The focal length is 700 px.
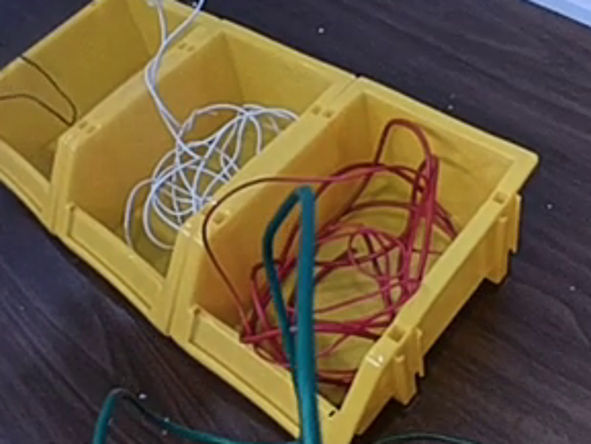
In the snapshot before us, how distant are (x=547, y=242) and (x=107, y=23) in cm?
36.6

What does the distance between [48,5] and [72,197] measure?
14.05 inches

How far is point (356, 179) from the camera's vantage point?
419 millimetres

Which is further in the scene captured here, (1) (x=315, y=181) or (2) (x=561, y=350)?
(1) (x=315, y=181)

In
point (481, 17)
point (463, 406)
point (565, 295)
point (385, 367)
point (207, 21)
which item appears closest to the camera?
point (385, 367)

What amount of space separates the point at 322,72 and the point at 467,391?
204 mm

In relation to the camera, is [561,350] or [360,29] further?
[360,29]

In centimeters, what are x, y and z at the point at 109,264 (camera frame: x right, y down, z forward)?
(-11.1, 2.7, 40.6)

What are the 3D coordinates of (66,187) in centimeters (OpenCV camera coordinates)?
(-14.4, -1.9, 42.1)

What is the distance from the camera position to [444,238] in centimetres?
40.3

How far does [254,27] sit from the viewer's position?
0.581 meters

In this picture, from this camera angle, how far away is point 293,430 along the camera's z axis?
0.335m

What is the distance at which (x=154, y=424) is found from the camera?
1.239 ft

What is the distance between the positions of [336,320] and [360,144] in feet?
0.341

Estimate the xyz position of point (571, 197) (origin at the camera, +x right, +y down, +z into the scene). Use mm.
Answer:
(173, -12, 414)

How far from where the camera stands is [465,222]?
393 mm

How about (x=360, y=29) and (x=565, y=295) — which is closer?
(x=565, y=295)

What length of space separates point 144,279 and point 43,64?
8.42 inches

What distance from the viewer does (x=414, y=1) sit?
56.5cm

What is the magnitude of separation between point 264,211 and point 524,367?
163mm

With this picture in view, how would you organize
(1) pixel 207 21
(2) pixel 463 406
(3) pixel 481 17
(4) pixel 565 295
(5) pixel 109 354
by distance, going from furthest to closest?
1. (3) pixel 481 17
2. (1) pixel 207 21
3. (5) pixel 109 354
4. (4) pixel 565 295
5. (2) pixel 463 406

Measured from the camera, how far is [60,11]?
0.671 meters

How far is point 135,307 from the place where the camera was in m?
0.429
